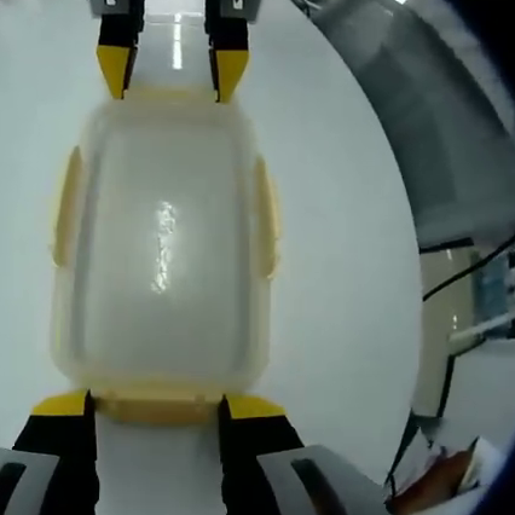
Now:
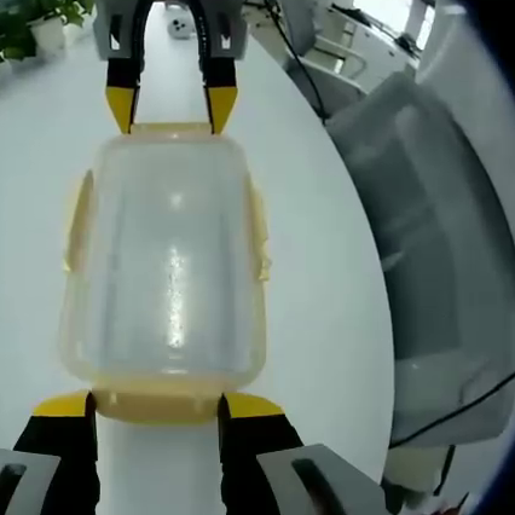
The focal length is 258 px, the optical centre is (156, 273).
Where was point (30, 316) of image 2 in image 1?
[45, 68]
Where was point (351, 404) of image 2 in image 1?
[359, 155]
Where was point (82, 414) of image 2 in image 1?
on the gripper
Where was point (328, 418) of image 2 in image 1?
[339, 155]
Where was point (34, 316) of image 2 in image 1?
[48, 67]
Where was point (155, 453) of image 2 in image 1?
[151, 139]
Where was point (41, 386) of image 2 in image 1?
[39, 104]
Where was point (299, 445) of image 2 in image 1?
on the gripper
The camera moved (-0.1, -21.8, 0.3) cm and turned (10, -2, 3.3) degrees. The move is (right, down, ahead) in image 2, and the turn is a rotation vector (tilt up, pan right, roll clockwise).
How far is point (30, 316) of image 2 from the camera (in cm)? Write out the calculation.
In image 1: (45, 68)
Lens distortion: too large to triangulate
Estimated depth ≈ 22.7 cm
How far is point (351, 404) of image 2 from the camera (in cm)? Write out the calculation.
In image 1: (359, 155)
Lens distortion: too large to triangulate
Estimated depth ≈ 17.1 cm
